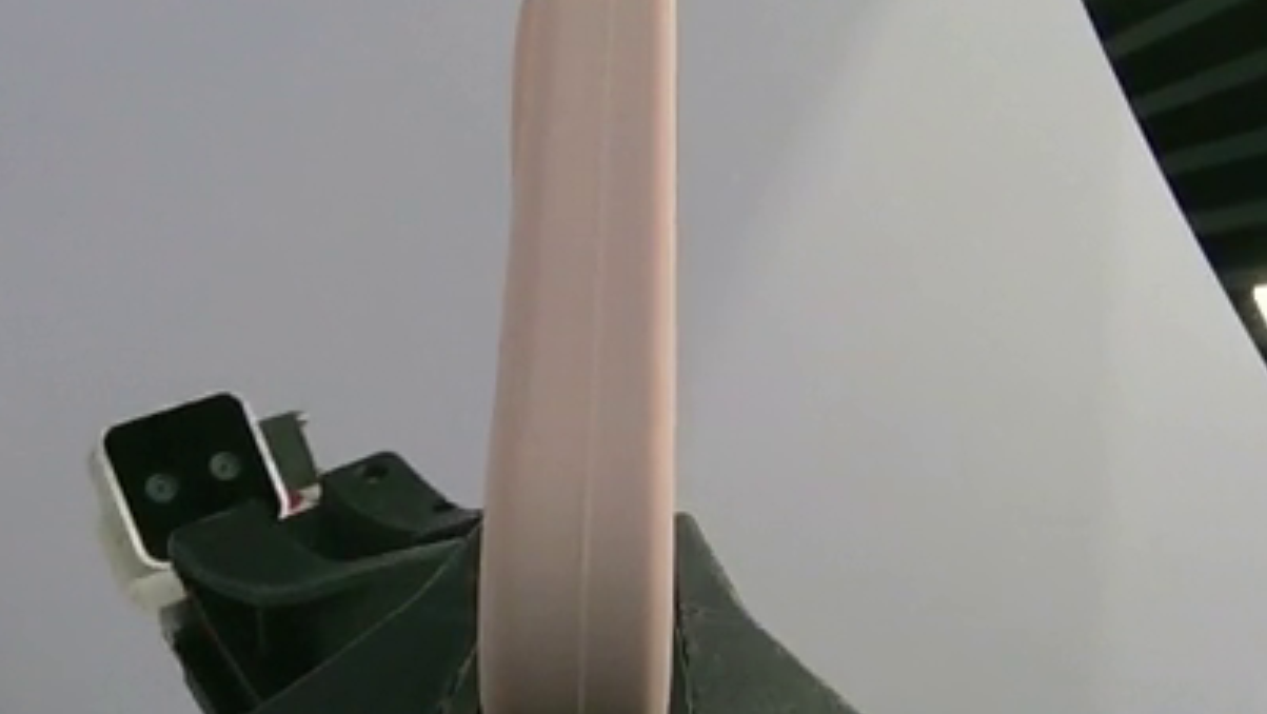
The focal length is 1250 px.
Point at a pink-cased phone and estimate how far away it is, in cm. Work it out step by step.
Position in the image: (579, 469)
Edge pixels: (489, 474), (672, 478)
Size in the image = sqrt((672 - 489)**2 + (478 - 474)**2) = 183 px
Physical size ~ 1.2 cm
Depth = focal length * physical size / size in the image = 1250 * 1.2 / 183 = 8.2 cm
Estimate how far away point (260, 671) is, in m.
0.272
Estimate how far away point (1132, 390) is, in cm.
91.4
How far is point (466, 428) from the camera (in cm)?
81.9
